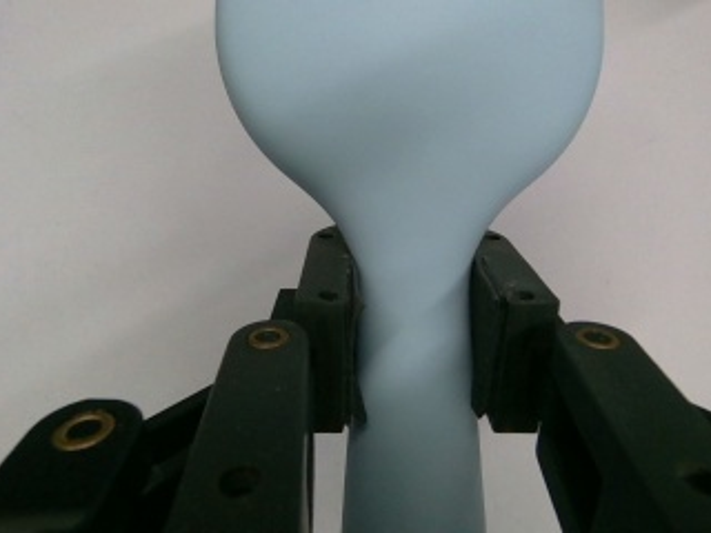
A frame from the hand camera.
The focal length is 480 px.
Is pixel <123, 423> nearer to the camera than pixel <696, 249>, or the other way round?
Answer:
pixel <123, 423>
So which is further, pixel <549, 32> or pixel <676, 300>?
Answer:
pixel <676, 300>
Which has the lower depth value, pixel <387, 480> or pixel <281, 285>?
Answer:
pixel <387, 480>
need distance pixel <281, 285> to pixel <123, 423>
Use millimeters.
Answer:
134 millimetres
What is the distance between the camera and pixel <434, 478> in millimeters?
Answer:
89 millimetres
